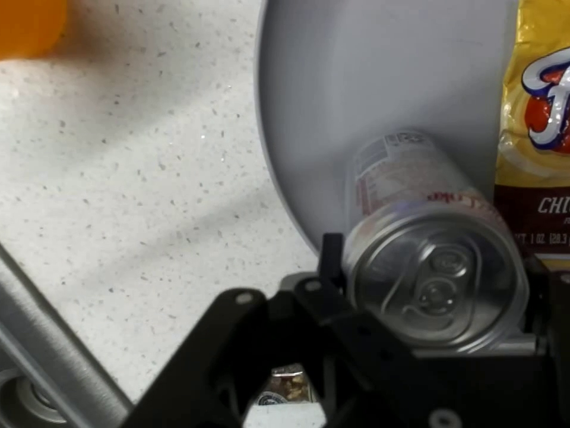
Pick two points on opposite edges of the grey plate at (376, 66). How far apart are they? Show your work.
Actual span ≈ 11.7 cm
Edges: (259, 124), (498, 124)
Span in the image = 498 - 259 = 239 px
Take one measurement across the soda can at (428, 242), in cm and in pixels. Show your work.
Actual span ≈ 5.2 cm
Edges: (344, 253), (510, 233)
Span in the image = √((510 - 344)² + (253 - 233)²) = 167 px
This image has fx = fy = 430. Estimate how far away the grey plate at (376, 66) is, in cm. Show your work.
Depth = focal length · actual span / span in the image = 430 · 11.7 / 239 = 21.1 cm
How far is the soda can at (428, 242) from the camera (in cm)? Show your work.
Depth = focal length · actual span / span in the image = 430 · 5.2 / 167 = 13.4 cm
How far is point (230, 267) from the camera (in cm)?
24.6
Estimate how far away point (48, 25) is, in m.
0.19
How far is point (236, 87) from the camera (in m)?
0.21
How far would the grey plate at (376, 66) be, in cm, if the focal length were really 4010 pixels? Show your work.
Depth = focal length · actual span / span in the image = 4010 · 11.7 / 239 = 196.3 cm
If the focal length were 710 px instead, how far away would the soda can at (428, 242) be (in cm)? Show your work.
Depth = focal length · actual span / span in the image = 710 · 5.2 / 167 = 22.1 cm
